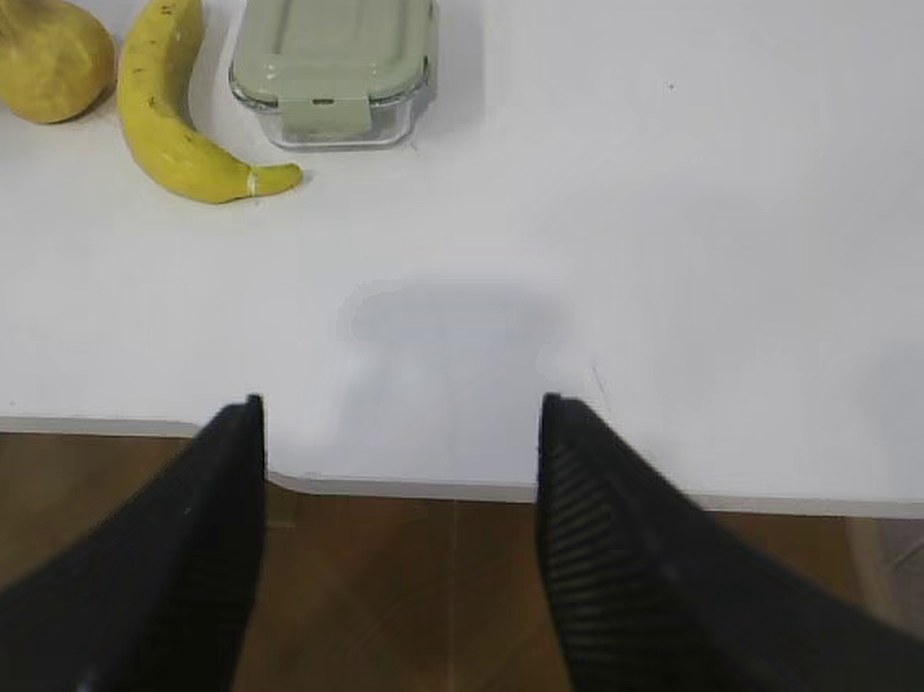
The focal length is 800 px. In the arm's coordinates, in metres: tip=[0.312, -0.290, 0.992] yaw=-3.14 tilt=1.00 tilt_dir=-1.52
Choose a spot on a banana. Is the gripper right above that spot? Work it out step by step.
Banana: pixel (175, 119)
Going straight down, the gripper lands at: (432, 660)
Gap right in the picture ≈ -0.127 m
Gap up in the picture ≈ 0.265 m
Picture right, in the arm's axes = (cos(yaw), sin(yaw)) = (cos(-3.14), sin(-3.14)) = (-1.000, -0.002)
Picture up, in the arm's axes = (-sin(yaw), cos(yaw)) = (0.002, -1.000)
Move = gap right · picture right + gap up · picture up = -0.127 · (-1.000, -0.002) + 0.265 · (0.002, -1.000) = (0.128, -0.265) m
Goal = tip + move = (0.312, -0.290) + (0.128, -0.265) = (0.440, -0.555) m
Length of the move = √(0.128² + (-0.265)²) = 0.294 m
Lined up (within 0.02 m)? 0.294 ≥ 0.02, so no
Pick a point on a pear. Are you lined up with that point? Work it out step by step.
Pear: pixel (35, 53)
Going straight down, the gripper lands at: (432, 660)
Gap right in the picture ≈ -0.207 m
Gap up in the picture ≈ 0.308 m
Picture right, in the arm's axes = (cos(yaw), sin(yaw)) = (cos(-3.14), sin(-3.14)) = (-1.000, -0.002)
Picture up, in the arm's axes = (-sin(yaw), cos(yaw)) = (0.002, -1.000)
Move = gap right · picture right + gap up · picture up = -0.207 · (-1.000, -0.002) + 0.308 · (0.002, -1.000) = (0.208, -0.308) m
Goal = tip + move = (0.312, -0.290) + (0.208, -0.308) = (0.520, -0.598) m
Length of the move = √(0.208² + (-0.308)²) = 0.372 m
Lined up (within 0.02 m)? 0.372 ≥ 0.02, so no
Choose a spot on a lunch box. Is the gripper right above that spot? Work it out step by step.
Lunch box: pixel (338, 43)
Going straight down, the gripper lands at: (432, 660)
Gap right in the picture ≈ -0.037 m
Gap up in the picture ≈ 0.288 m
Picture right, in the arm's axes = (cos(yaw), sin(yaw)) = (cos(-3.14), sin(-3.14)) = (-1.000, -0.002)
Picture up, in the arm's axes = (-sin(yaw), cos(yaw)) = (0.002, -1.000)
Move = gap right · picture right + gap up · picture up = -0.037 · (-1.000, -0.002) + 0.288 · (0.002, -1.000) = (0.038, -0.288) m
Goal = tip + move = (0.312, -0.290) + (0.038, -0.288) = (0.350, -0.578) m
Length of the move = √(0.038² + (-0.288)²) = 0.290 m
Lined up (within 0.02 m)? 0.290 ≥ 0.02, so no
